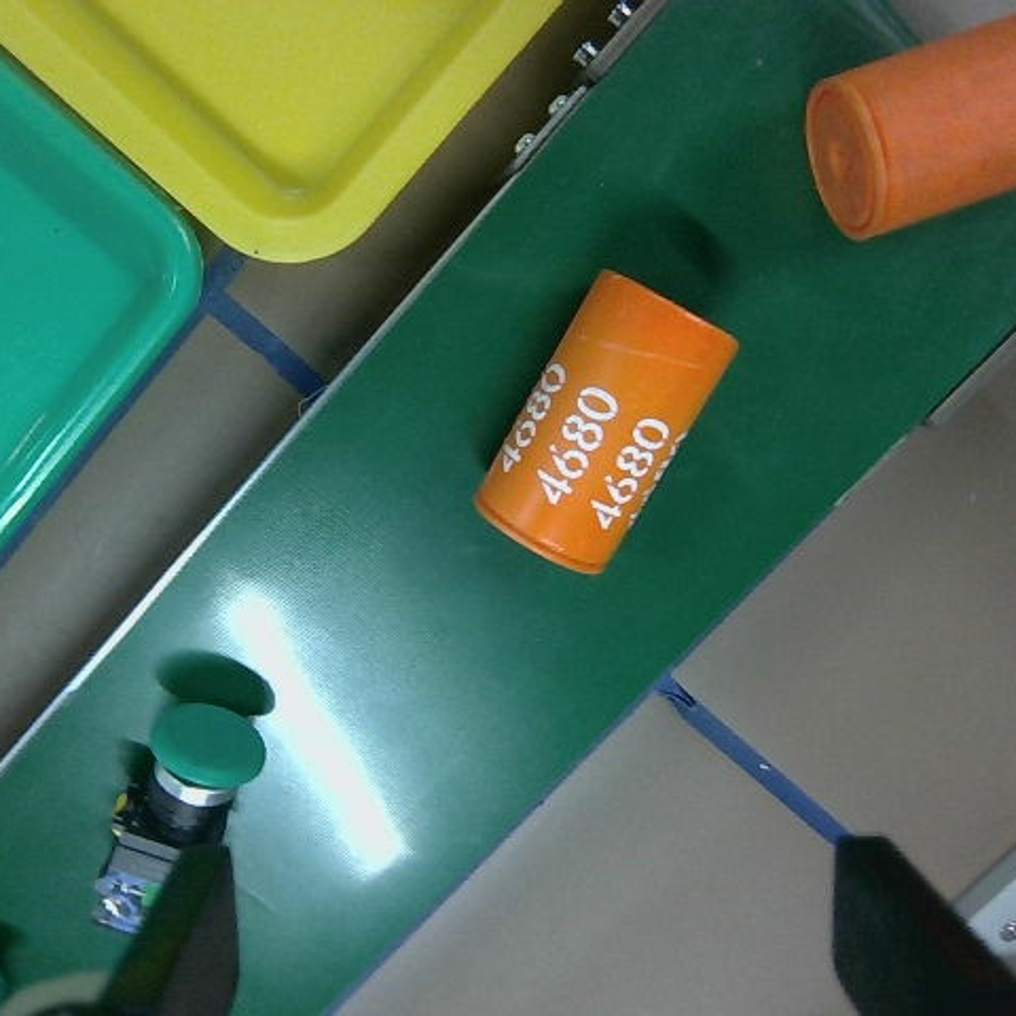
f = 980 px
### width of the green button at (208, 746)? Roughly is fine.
Probably around 3 cm.

